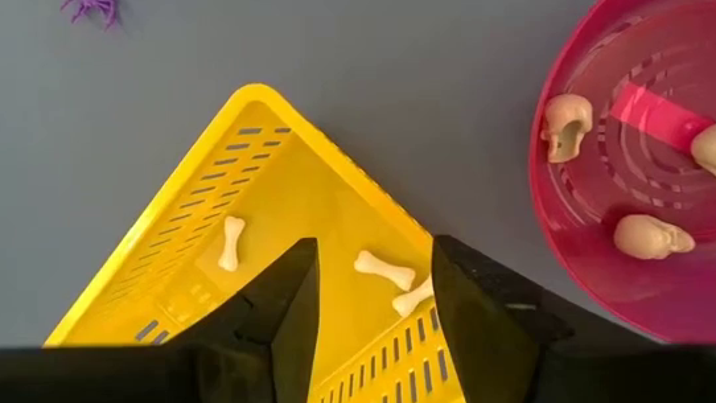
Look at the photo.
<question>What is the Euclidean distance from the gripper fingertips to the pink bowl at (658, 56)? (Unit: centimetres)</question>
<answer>11.9 centimetres</answer>
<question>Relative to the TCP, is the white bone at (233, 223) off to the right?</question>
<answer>no</answer>
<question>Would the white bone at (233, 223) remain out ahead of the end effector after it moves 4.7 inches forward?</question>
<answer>no</answer>
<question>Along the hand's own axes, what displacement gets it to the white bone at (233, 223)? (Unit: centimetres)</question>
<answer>left 5.5 centimetres; down 2.4 centimetres; forward 7.3 centimetres</answer>
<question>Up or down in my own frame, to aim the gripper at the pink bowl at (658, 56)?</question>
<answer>up</answer>
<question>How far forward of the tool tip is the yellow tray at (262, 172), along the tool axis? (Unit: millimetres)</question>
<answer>77 millimetres</answer>
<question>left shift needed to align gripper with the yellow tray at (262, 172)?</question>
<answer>yes</answer>
